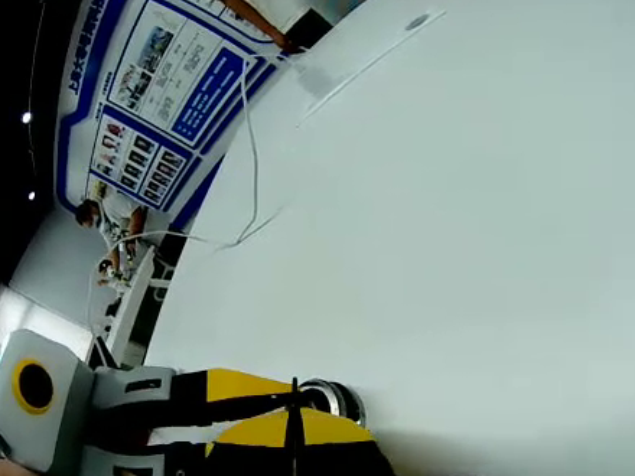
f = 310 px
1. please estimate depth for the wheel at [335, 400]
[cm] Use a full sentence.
The wheel at [335, 400] lies at roughly 12.5cm from the camera.
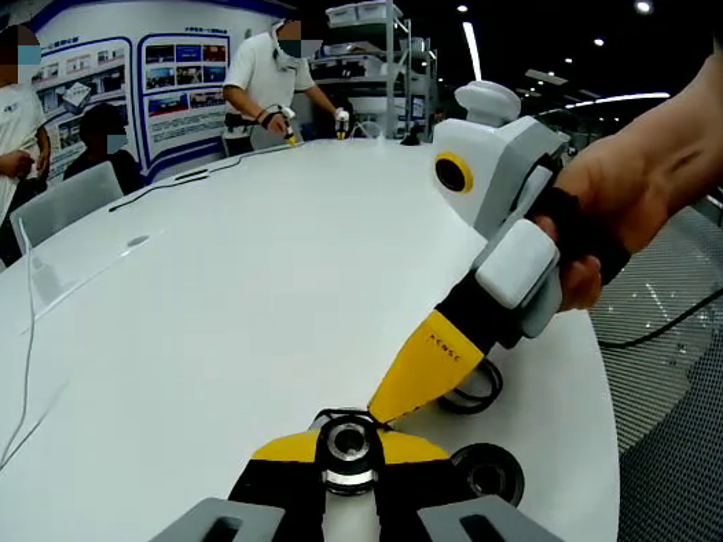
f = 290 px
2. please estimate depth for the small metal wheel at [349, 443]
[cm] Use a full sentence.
The small metal wheel at [349, 443] lies at roughly 11.8cm from the camera.
